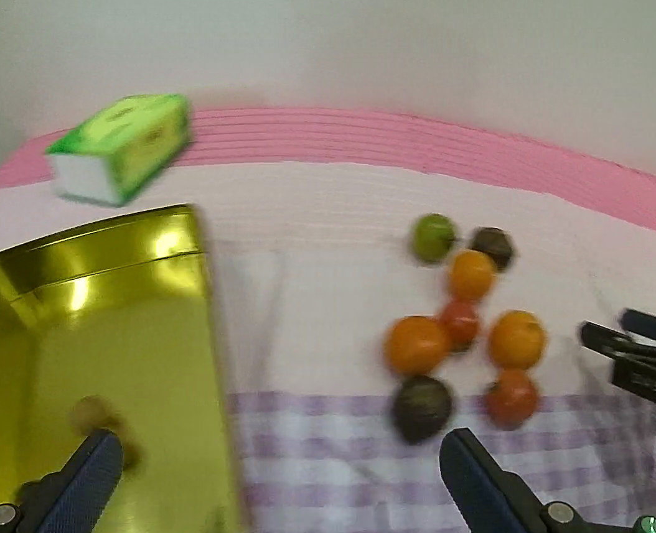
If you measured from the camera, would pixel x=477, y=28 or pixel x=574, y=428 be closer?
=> Pixel x=574, y=428.
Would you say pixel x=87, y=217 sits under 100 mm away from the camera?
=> No.
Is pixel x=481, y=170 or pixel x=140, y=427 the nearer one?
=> Pixel x=140, y=427.
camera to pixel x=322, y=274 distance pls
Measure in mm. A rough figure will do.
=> 276 mm.
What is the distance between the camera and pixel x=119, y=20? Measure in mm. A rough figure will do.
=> 367 mm.
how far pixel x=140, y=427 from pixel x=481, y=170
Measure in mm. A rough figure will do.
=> 416 mm.
